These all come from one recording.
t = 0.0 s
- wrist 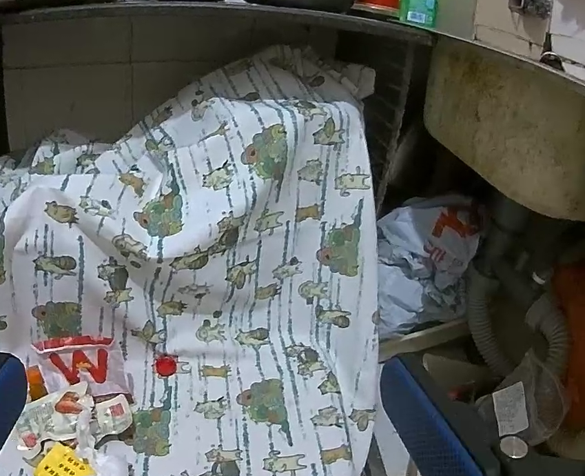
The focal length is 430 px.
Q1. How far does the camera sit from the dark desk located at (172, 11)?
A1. 43.8 centimeters.

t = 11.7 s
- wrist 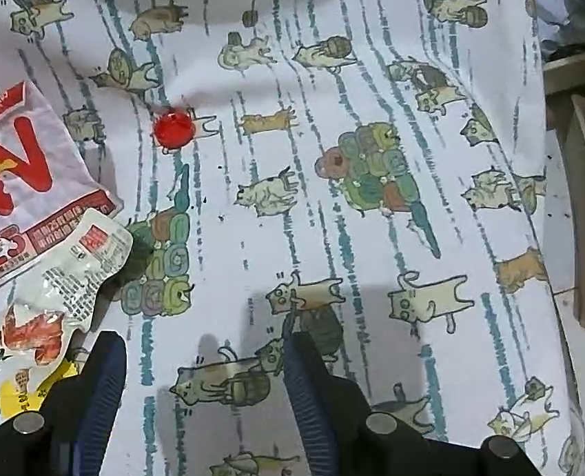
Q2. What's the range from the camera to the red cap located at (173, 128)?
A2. 30.3 centimeters.

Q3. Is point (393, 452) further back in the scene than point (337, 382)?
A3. No.

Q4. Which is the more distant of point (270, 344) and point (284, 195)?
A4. Point (284, 195).

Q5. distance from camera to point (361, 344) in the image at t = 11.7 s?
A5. 22.3 centimeters.

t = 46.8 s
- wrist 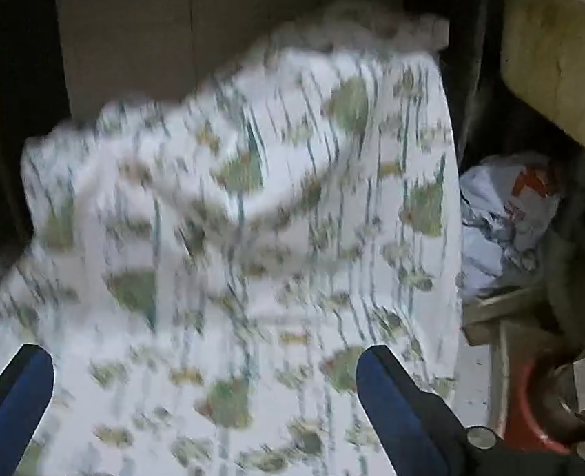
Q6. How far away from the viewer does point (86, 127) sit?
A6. 67.2 centimeters.

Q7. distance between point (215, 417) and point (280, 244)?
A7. 21.9 centimeters.

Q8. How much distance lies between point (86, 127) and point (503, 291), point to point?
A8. 82.3 centimeters.

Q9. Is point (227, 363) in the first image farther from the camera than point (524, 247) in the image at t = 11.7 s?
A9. Yes.

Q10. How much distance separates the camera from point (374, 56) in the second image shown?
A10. 32.4 centimeters.

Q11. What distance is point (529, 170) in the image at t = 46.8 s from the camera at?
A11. 62.7 centimeters.

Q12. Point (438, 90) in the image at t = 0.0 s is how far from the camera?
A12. 55.8 centimeters.

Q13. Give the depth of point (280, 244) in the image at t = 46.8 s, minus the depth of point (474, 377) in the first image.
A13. -24.8 centimeters.

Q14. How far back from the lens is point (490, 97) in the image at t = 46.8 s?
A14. 67.0 centimeters.

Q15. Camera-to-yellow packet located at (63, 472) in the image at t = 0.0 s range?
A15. 36.6 centimeters.

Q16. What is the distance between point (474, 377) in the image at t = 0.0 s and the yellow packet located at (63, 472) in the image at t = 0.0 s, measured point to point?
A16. 72.6 centimeters.

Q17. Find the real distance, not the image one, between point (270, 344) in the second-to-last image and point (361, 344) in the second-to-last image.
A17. 4.9 centimeters.

